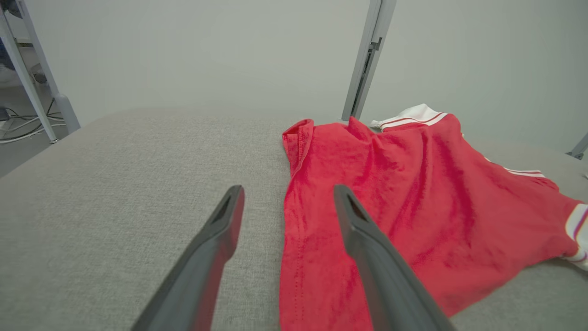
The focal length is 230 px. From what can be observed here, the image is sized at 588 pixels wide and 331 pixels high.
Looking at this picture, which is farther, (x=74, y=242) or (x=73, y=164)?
(x=73, y=164)

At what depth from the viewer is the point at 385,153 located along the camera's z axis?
0.870ft

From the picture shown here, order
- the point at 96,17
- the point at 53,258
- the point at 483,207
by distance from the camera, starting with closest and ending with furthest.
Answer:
the point at 53,258 < the point at 483,207 < the point at 96,17

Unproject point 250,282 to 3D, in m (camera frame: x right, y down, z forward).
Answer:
(-0.032, 0.092, 0.168)

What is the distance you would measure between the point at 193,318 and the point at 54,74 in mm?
1013

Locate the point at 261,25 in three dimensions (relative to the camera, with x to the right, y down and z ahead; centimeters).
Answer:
(-8.9, -37.5, 63.4)

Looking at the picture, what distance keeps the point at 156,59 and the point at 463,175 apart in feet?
2.648

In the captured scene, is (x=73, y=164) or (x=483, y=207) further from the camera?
(x=73, y=164)

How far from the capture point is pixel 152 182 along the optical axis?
24.3 centimetres

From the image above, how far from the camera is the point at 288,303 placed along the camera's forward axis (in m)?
0.154

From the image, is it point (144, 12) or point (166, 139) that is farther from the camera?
point (144, 12)

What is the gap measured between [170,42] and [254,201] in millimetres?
654

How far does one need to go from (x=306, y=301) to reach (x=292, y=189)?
103mm

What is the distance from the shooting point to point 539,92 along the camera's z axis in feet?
2.463

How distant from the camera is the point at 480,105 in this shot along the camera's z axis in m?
0.779

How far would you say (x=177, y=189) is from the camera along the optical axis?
23.7 centimetres

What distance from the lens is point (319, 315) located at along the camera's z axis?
152mm

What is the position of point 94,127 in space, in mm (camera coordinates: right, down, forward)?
(-319, -50, 356)

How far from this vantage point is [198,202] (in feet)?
0.735

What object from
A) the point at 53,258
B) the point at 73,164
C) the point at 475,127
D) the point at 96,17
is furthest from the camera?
the point at 475,127

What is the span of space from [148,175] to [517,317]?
1.194ft

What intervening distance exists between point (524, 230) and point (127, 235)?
0.361 meters

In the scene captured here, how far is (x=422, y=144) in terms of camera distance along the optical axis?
0.920 feet
